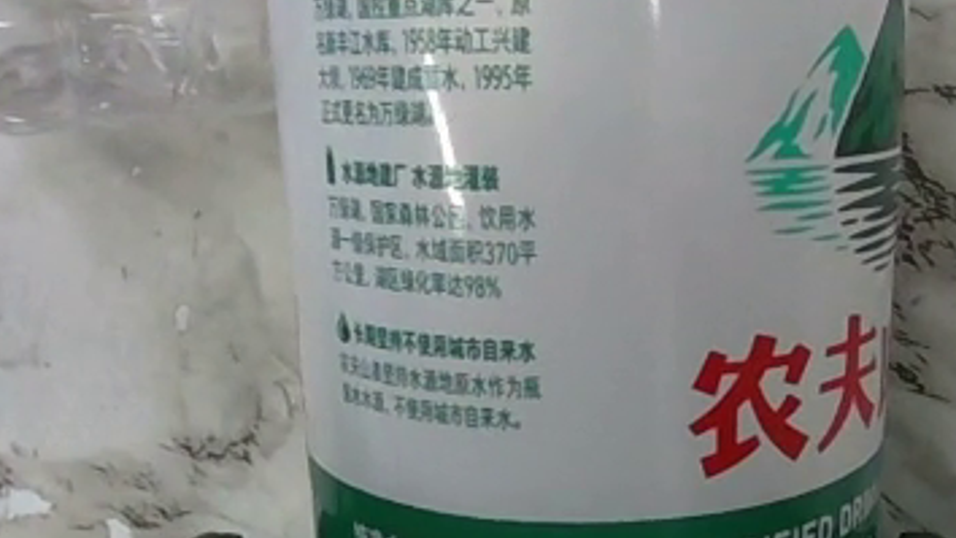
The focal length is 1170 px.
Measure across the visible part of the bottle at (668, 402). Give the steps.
Real size ≈ 5.6 cm
Edge pixels: (309, 402), (884, 402)
Apparent size = 884 - 309 = 575 px
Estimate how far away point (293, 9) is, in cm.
10.0
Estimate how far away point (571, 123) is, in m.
0.094
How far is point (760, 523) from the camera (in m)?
0.108
